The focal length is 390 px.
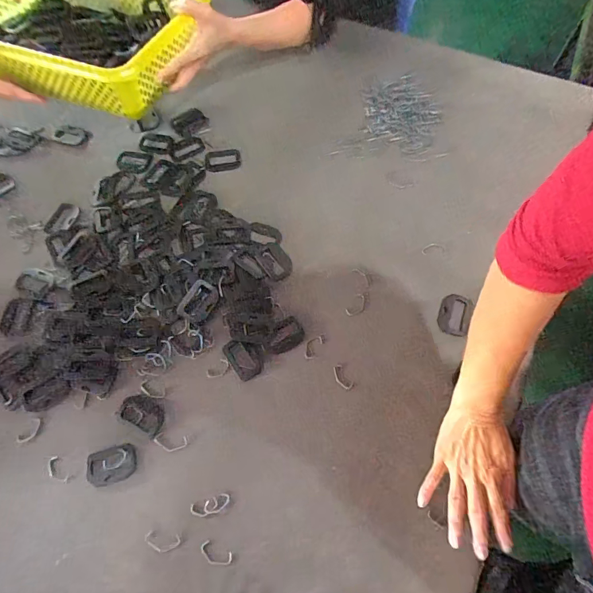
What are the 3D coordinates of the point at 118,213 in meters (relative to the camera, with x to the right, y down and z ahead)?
(-0.289, -0.135, 0.634)

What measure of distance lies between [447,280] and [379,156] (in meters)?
0.250

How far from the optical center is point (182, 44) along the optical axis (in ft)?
1.854

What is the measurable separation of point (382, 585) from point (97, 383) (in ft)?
1.413

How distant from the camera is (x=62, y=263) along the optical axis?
0.595 metres

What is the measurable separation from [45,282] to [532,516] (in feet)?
2.281

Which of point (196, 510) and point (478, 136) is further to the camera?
point (478, 136)

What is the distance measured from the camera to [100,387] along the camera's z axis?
20.66 inches

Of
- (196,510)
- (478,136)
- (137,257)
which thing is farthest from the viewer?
(478,136)

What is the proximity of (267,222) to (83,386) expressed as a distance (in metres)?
0.353

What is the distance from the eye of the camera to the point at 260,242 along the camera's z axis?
0.611 metres

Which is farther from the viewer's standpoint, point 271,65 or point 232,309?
point 271,65

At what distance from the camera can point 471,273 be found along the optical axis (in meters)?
0.585

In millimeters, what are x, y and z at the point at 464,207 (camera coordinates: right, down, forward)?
(273, -144, 636)

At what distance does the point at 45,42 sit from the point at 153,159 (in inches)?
8.69

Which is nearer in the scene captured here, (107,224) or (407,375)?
(407,375)

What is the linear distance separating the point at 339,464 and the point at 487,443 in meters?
0.176

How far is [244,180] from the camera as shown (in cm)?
66.8

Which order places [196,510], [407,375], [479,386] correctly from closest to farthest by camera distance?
1. [479,386]
2. [196,510]
3. [407,375]

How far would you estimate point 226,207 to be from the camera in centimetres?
64.7

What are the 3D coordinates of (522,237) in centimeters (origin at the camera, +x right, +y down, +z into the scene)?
(18.9, -4.9, 32.7)

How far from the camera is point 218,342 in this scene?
0.550 metres

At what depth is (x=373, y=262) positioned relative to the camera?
1.968 feet
